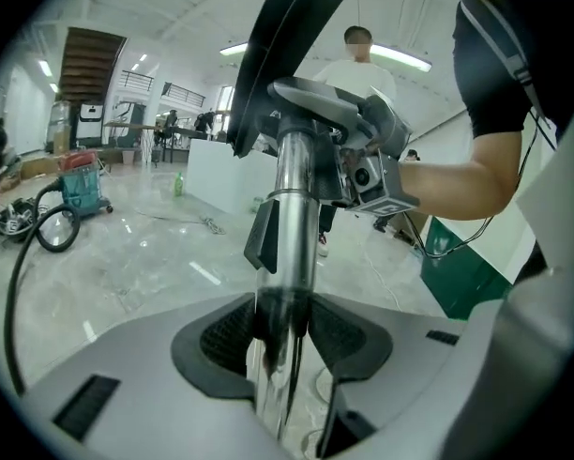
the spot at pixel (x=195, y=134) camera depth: 2667 mm
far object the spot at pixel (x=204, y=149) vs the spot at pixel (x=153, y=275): the spot at pixel (x=204, y=149)
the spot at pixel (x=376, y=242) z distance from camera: 1694 mm
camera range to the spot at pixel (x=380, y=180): 115 mm
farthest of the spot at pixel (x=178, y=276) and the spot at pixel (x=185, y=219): the spot at pixel (x=185, y=219)
